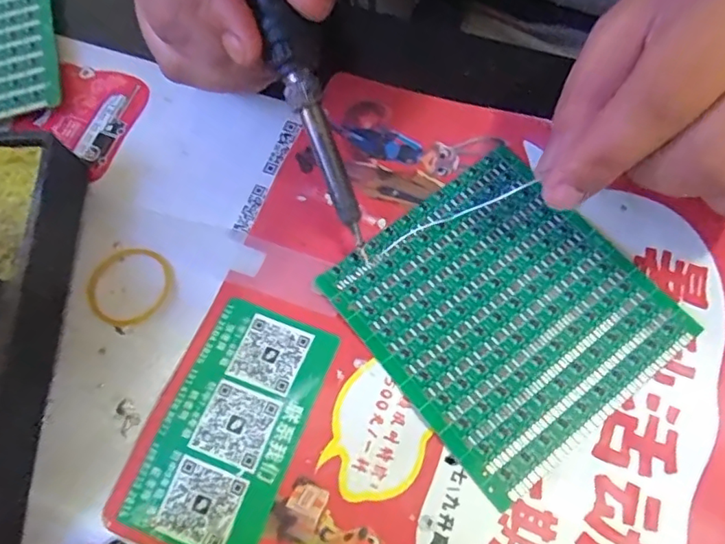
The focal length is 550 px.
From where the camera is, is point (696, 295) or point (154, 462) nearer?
point (154, 462)

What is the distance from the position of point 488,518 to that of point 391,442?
37 mm

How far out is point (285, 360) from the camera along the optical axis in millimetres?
193

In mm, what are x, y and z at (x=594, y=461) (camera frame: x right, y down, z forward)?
(76, 62, 178)

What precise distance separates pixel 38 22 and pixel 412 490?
0.260 metres

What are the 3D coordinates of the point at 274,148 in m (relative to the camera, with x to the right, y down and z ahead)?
(-0.037, -0.053, 0.232)

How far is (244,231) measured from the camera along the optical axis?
8.52 inches

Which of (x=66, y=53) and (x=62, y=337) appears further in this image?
(x=66, y=53)

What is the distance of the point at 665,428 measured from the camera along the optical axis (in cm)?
17.9

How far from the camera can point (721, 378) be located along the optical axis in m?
0.184

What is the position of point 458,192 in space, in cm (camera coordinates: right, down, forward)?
(3.8, -3.1, 21.5)

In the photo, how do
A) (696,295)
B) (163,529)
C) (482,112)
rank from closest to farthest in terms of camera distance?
(163,529) → (696,295) → (482,112)

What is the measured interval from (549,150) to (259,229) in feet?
0.359

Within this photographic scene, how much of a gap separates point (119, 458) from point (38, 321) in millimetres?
56

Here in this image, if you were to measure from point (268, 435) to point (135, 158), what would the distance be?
132 millimetres

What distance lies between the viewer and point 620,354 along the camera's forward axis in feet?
0.616

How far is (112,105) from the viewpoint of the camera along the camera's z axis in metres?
0.241

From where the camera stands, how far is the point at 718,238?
0.686 ft

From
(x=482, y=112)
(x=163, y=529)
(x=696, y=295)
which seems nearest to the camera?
(x=163, y=529)

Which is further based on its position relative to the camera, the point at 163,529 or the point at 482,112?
the point at 482,112

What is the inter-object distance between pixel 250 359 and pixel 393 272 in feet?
0.198

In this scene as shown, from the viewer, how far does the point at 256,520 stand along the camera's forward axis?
174 mm

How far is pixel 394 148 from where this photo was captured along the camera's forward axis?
229 mm
